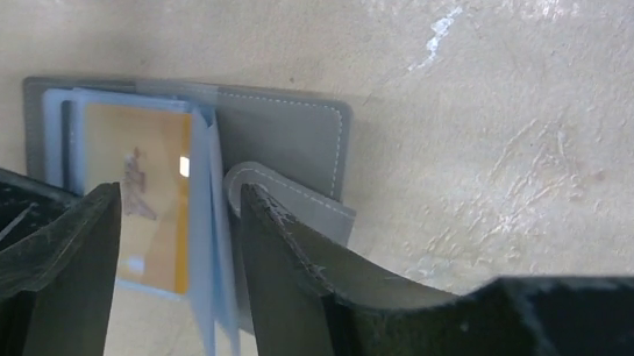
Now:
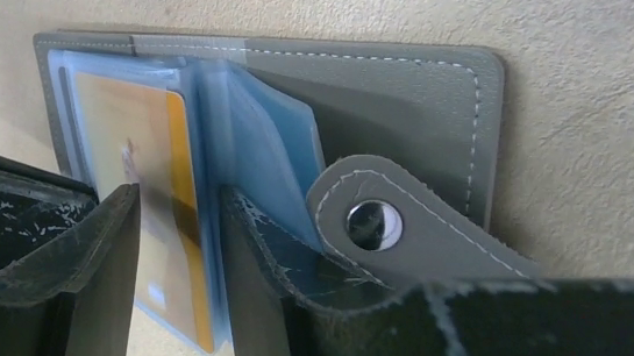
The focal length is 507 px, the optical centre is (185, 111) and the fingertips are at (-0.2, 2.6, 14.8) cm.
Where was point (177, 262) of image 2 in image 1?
[164, 233]
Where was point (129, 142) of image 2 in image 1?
[136, 150]
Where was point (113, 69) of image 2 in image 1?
[129, 100]
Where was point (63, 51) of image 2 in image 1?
[70, 89]
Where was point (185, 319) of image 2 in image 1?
[164, 276]
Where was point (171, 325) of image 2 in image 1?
[149, 286]
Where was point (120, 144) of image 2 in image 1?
[125, 152]
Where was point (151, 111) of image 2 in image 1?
[165, 128]
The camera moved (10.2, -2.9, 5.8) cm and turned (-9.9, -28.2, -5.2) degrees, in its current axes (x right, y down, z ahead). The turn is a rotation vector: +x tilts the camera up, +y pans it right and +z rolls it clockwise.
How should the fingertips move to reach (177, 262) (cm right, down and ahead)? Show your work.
Match in image 1: (164, 233)
Lens distortion: small
Without the rotation = (164, 233) rotated by (9.9, 28.2, 5.2) degrees = (419, 159)
Parallax in x = 419 − 177 = 242 px
Pixels from centre = 419 − 185 = 234 px
Depth = (focal length × move right − pixels from centre × move ahead) ÷ parallax = (507 × 10.2 − 234 × 5.8) ÷ 242 = (5171.4 − 1357.2) ÷ 242 = 3814.2 ÷ 242 = 15.8 cm
Right of the camera = (x − centre x) × depth ÷ focal length = (177 − 185) × 15.8 ÷ 507 = -0.2 cm
Down from the camera = (y − centre y) × depth ÷ focal length = (262 − 111) × 15.8 ÷ 507 = 4.7 cm
From the fingertips = (right, down, depth) − fingertips = (-0.2, 4.7, 15.8) − (-0.2, 2.6, 14.8) = (0.0, 2.1, 1.0) cm
If I closed now, would that point be between the fingertips? no
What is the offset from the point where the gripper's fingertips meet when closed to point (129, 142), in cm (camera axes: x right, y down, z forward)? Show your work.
Match in image 1: (136, 150)
Lens distortion: small
Without the rotation = (136, 150) rotated by (9.9, 28.2, 5.2) degrees = (398, 67)
Parallax in x = 398 − 129 = 269 px
Pixels from centre = 398 − 185 = 213 px
Depth = (focal length × move right − pixels from centre × move ahead) ÷ parallax = (507 × 10.2 − 213 × 5.8) ÷ 269 = (5171.4 − 1235.4) ÷ 269 = 3936 ÷ 269 = 14.6 cm
Right of the camera = (x − centre x) × depth ÷ focal length = (129 − 185) × 14.6 ÷ 507 = -1.6 cm
Down from the camera = (y − centre y) × depth ÷ focal length = (142 − 111) × 14.6 ÷ 507 = 0.9 cm
From the fingertips = (right, down, depth) − fingertips = (-1.6, 0.9, 14.6) − (-0.2, 2.6, 14.8) = (-1.4, -1.7, -0.2) cm
If I closed now, would that point be between the fingertips? maybe
